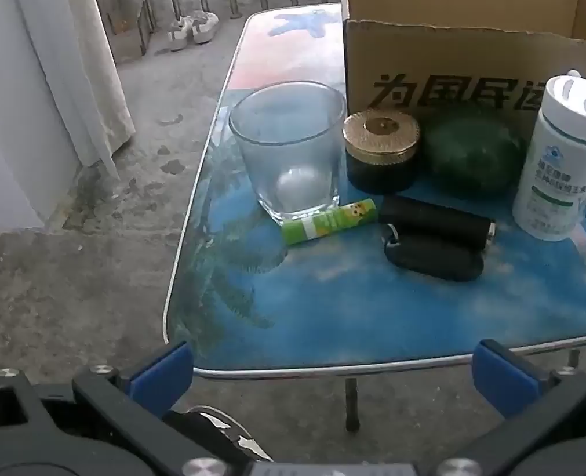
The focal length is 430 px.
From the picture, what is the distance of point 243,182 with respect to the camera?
356mm

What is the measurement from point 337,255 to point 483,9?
1.259 feet

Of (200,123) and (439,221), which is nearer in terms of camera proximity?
(439,221)

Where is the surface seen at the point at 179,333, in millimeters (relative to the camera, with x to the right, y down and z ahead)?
(-75, 62, 272)

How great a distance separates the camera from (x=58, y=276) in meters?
0.968

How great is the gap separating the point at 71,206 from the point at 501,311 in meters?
1.186

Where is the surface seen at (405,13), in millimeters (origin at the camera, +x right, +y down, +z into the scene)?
(130, -271, 453)

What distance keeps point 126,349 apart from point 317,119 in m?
0.703

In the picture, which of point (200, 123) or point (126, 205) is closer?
point (126, 205)

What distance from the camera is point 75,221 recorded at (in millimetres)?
1087

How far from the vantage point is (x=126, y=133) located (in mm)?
1268

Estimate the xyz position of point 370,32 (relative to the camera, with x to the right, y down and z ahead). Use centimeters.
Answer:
(5.3, -14.9, 28.3)

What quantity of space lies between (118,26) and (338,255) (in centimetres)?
218.5

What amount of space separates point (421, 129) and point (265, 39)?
327 millimetres

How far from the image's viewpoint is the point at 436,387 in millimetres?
707

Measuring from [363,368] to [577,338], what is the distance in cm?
14.0

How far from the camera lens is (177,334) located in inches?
10.70

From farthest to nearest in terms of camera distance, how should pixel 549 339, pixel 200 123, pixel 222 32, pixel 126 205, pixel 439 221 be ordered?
1. pixel 222 32
2. pixel 200 123
3. pixel 126 205
4. pixel 439 221
5. pixel 549 339

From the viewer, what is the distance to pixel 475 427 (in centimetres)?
64.6

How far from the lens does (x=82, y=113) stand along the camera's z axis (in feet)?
3.446

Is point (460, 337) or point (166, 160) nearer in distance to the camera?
point (460, 337)

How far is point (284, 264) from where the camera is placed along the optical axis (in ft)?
0.973

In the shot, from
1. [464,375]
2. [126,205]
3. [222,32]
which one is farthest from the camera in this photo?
[222,32]
